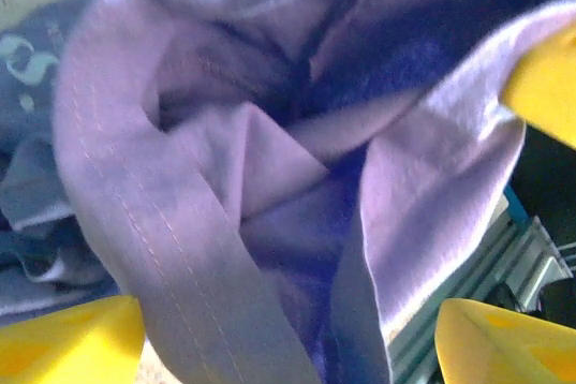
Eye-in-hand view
Q: sideways + vertical offset from gripper axis to the stitched hem seen at (154, 231)
In cm, please. Just the number. Count right and down as positive.
A: [-2.9, -1.9]
Q: At what distance from the camera does the stitched hem seen at (154, 231) appear? In cm, please. Just the number.
A: 9.0
